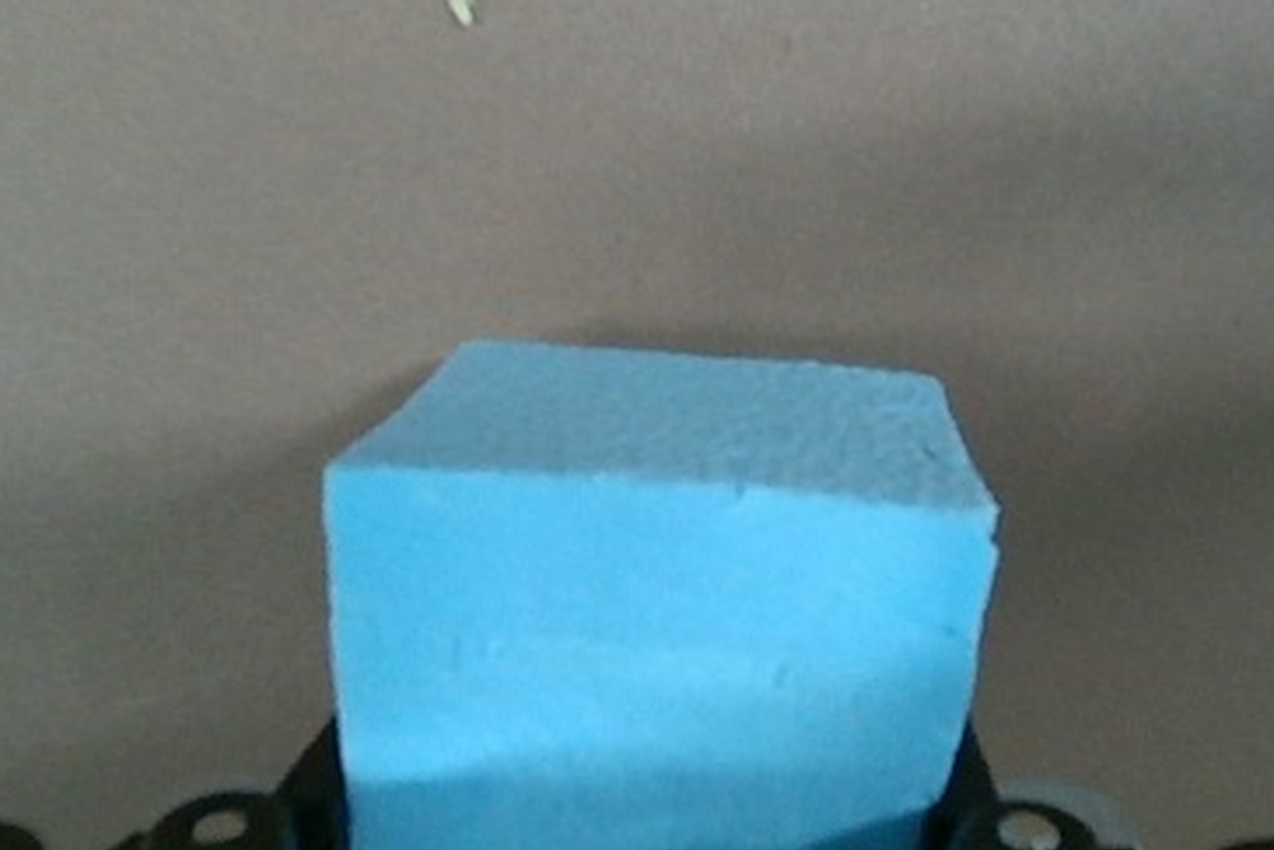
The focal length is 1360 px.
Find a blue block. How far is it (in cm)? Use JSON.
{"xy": [663, 599], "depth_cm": 10.9}
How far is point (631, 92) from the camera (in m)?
0.192
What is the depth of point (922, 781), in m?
0.114
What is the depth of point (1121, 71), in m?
0.209
